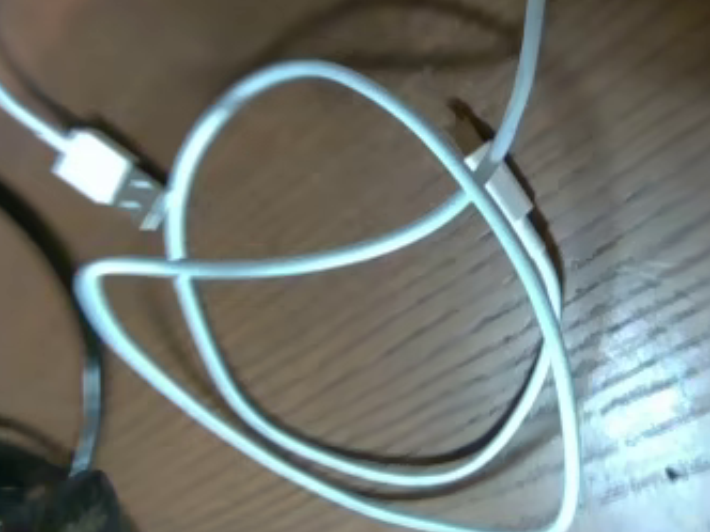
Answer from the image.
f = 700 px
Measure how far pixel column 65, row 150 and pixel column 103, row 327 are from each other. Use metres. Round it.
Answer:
The distance is about 0.05 metres.
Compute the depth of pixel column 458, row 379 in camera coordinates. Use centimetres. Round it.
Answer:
It's 16 centimetres away.
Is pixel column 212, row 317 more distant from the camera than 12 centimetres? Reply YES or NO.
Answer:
YES
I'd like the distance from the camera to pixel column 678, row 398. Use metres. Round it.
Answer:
Roughly 0.14 metres from the viewpoint.
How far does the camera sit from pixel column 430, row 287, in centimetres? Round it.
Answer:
Close to 16 centimetres.
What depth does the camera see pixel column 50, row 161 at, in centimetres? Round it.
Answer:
Its depth is about 19 centimetres.
